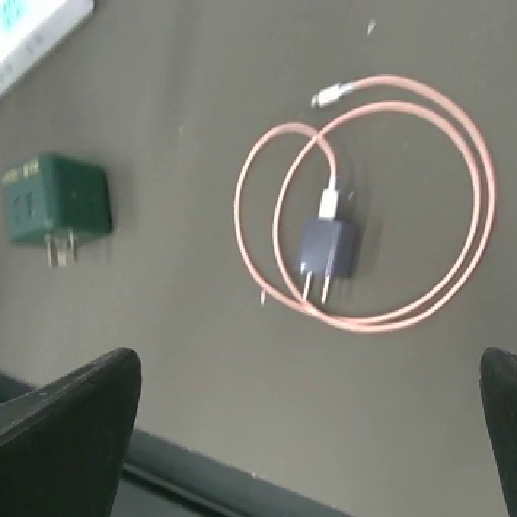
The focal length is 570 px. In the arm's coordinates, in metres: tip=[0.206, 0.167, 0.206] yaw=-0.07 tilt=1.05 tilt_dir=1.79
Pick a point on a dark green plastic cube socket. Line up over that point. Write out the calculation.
Dark green plastic cube socket: pixel (56, 197)
Spot straight below the gripper: (465, 351)
Error right in the picture ≈ -0.274 m
Error up in the picture ≈ 0.106 m
Picture right, in the arm's axes = (cos(yaw), sin(yaw)) = (cos(-0.07), sin(-0.07)) = (0.998, -0.070)
Picture up, in the arm's axes = (-sin(yaw), cos(yaw)) = (0.070, 0.998)
Move = error right × picture right + error up × picture up = -0.274 × (0.998, -0.070) + 0.106 × (0.070, 0.998) = (-0.266, 0.125) m
New position = tip + move = (0.206, 0.167) + (-0.266, 0.125) = (-0.060, 0.292) m
Length of the move = √((-0.266)² + 0.125²) = 0.294 m
Already lined up (within 0.02 m)? 0.294 ≥ 0.02, so no
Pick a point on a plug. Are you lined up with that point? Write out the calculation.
Plug: pixel (328, 239)
Spot straight below the gripper: (465, 351)
Error right in the picture ≈ -0.072 m
Error up in the picture ≈ 0.064 m
Picture right, in the arm's axes = (cos(yaw), sin(yaw)) = (cos(-0.07), sin(-0.07)) = (0.998, -0.070)
Picture up, in the arm's axes = (-sin(yaw), cos(yaw)) = (0.070, 0.998)
Move = error right × picture right + error up × picture up = -0.072 × (0.998, -0.070) + 0.064 × (0.070, 0.998) = (-0.067, 0.069) m
New position = tip + move = (0.206, 0.167) + (-0.067, 0.069) = (0.139, 0.236) m
Length of the move = √((-0.067)² + 0.069²) = 0.096 m
Lined up (within 0.02 m)? 0.096 ≥ 0.02, so no
